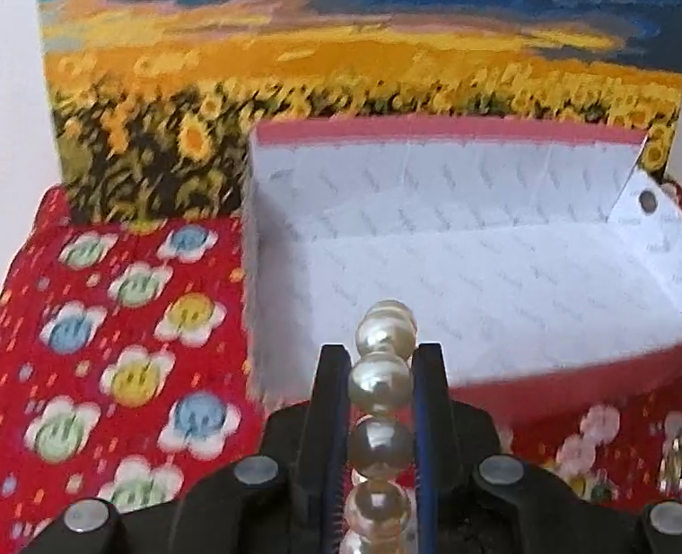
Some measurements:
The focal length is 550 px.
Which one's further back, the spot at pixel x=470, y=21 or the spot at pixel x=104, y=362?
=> The spot at pixel x=470, y=21.
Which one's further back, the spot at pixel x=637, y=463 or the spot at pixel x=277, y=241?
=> The spot at pixel x=277, y=241.
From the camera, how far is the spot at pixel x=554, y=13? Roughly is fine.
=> 0.33m.
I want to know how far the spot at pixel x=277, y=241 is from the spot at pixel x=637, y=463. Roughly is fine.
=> 0.26m.
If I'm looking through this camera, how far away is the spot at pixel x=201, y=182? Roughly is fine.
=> 0.37m.
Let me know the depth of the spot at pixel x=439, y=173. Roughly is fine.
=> 0.35m.
